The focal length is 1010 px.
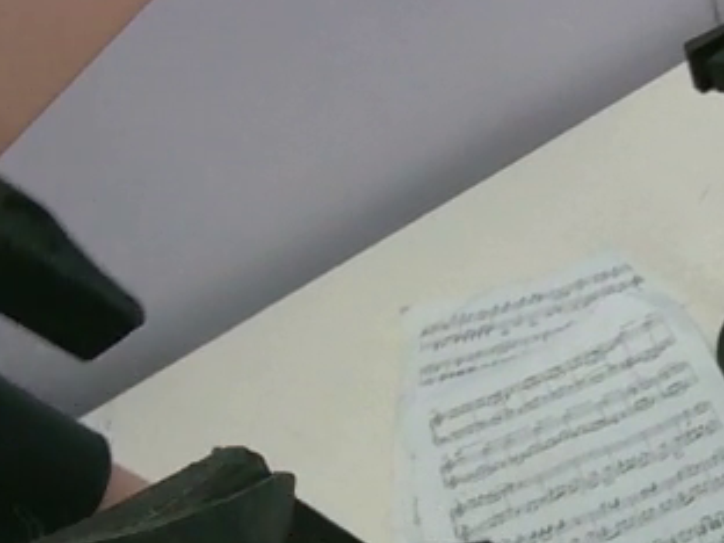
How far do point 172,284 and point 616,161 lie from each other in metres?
0.391

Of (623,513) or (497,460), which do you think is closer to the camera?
(623,513)

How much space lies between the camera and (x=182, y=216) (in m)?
0.880

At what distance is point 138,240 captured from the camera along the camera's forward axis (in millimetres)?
876

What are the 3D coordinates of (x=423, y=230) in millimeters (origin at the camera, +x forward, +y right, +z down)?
(896, 56, -35)

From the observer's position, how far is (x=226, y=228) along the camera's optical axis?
899 millimetres

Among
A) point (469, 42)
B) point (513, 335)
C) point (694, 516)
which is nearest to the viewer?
point (694, 516)

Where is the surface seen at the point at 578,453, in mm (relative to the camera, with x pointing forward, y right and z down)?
(611, 134, 113)

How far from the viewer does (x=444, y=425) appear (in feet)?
2.249

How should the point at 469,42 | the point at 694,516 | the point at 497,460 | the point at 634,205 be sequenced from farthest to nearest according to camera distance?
the point at 469,42
the point at 634,205
the point at 497,460
the point at 694,516

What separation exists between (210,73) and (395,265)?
20.8 cm

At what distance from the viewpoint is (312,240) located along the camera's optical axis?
931 mm

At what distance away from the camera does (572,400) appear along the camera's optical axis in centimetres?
65.0

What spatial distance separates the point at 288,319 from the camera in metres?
0.874

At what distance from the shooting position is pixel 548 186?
2.871 ft

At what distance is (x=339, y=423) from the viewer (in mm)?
737

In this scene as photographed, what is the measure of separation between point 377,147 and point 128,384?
29.6 centimetres

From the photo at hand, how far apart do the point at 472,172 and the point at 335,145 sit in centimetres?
13.8

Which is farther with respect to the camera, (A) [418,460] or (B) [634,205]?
(B) [634,205]

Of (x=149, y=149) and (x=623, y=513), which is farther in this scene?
(x=149, y=149)

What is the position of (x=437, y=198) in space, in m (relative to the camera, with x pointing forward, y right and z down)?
(0.961, 0.073, -0.068)

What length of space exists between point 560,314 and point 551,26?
326mm

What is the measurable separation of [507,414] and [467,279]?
17.2cm
